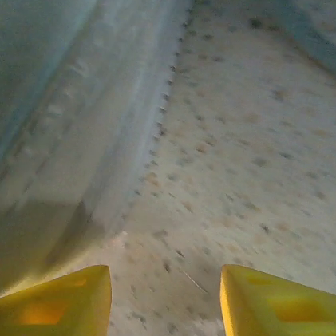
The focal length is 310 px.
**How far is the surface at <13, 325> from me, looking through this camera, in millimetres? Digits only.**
61

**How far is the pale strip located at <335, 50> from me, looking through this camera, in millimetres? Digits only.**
97

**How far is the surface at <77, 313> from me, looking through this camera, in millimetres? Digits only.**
65

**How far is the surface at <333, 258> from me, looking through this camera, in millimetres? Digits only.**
99

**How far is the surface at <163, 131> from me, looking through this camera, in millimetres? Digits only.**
109

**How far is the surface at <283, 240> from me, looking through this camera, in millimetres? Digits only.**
102

